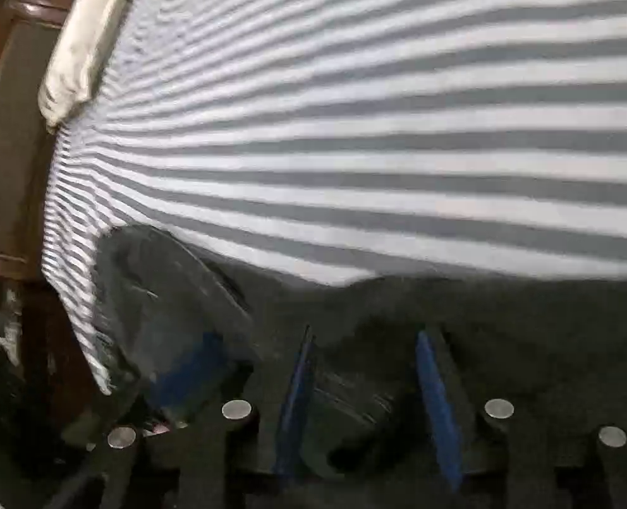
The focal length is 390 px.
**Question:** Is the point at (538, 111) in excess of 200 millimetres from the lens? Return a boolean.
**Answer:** False

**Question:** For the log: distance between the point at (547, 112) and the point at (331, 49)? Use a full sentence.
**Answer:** Taking depth into account, the point at (547, 112) and the point at (331, 49) are 116 millimetres apart.

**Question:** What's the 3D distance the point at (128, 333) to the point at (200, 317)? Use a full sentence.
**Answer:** As the crow flies, the point at (128, 333) to the point at (200, 317) is 91 millimetres.

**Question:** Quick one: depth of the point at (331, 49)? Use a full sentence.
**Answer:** The camera sees the point at (331, 49) at a depth of 178 millimetres.

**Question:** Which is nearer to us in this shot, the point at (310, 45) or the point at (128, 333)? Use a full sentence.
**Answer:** Of the point at (310, 45) and the point at (128, 333), nearest the camera position is the point at (310, 45).

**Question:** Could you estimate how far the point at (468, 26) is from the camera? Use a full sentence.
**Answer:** The point at (468, 26) appears at a camera distance of 127 millimetres.

